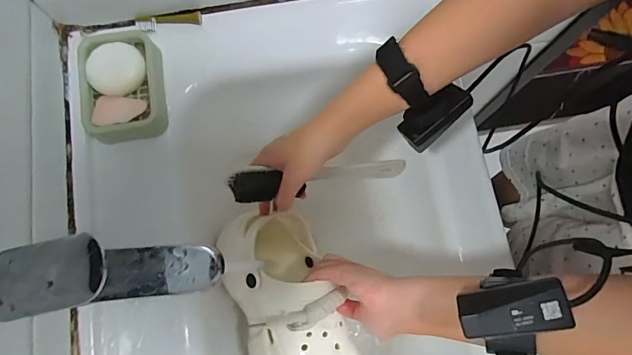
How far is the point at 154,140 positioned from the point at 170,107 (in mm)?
45

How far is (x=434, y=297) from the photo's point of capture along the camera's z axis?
326mm

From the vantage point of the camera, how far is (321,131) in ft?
1.23

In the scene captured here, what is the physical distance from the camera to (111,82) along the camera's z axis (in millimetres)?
441

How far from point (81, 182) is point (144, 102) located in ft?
0.37

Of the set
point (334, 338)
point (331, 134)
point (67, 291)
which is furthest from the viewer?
point (334, 338)

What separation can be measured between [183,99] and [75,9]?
0.506 feet

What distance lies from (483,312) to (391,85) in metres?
0.20

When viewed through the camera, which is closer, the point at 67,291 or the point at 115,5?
the point at 67,291

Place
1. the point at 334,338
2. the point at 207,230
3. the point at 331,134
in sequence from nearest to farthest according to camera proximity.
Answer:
the point at 331,134 < the point at 334,338 < the point at 207,230

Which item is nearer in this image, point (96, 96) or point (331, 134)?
point (331, 134)

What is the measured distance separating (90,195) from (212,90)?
0.18m

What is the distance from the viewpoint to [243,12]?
0.50 metres

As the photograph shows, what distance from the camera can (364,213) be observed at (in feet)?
1.81

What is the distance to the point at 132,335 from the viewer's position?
0.43 meters

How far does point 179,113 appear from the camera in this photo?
483mm

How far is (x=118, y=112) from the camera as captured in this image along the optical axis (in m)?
0.44

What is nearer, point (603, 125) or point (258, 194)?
point (258, 194)

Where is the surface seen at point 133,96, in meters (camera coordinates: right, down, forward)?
(-0.210, -0.093, 0.450)

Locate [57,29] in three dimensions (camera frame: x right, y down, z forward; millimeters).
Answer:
(-304, -175, 460)

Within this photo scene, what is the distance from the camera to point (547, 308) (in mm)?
259

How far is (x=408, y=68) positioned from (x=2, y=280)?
0.33 meters

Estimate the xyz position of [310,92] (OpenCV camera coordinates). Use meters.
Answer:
(-0.007, -0.111, 0.509)
